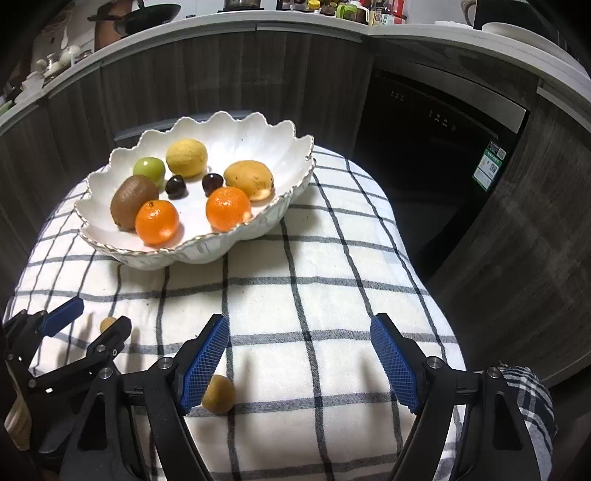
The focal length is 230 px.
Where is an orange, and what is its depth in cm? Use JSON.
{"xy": [228, 204], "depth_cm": 20.1}
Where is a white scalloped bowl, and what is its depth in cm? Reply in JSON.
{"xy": [231, 141], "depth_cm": 31.3}
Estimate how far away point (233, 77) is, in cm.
57.3
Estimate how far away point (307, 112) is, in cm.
72.0
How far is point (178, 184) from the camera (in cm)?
24.1
